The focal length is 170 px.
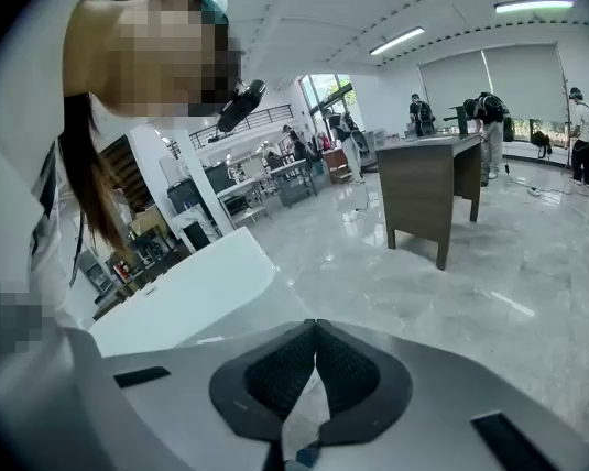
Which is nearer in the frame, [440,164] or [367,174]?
[440,164]

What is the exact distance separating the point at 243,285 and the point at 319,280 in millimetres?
820

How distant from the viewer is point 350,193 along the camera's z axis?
2.783 m

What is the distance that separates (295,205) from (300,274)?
2.174 meters

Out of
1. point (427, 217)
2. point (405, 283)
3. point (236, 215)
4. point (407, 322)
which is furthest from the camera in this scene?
point (236, 215)

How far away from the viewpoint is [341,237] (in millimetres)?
1624

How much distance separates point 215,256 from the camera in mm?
833

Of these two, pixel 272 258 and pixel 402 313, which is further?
pixel 272 258

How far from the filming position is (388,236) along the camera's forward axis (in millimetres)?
1141

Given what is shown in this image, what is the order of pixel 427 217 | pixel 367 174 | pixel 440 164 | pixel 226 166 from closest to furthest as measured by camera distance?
pixel 440 164
pixel 427 217
pixel 226 166
pixel 367 174

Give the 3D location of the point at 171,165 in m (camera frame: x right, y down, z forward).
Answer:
(-3.035, -1.684, 3.504)

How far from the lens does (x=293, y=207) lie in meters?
3.254

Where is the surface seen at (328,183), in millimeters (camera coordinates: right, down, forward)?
(809, -1277, 3871)

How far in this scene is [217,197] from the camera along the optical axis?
113.46 inches

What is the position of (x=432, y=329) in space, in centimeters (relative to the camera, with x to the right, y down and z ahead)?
(64.1, 45.3, 56.1)

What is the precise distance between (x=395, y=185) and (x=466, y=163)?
0.778m

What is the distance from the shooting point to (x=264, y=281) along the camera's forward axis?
1.535 ft

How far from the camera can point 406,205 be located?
856mm

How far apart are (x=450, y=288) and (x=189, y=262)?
59.89 inches

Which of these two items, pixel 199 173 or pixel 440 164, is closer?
pixel 440 164

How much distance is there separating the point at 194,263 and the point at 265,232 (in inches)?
68.34

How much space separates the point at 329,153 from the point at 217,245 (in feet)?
10.958

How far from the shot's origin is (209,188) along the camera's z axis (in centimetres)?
280.3
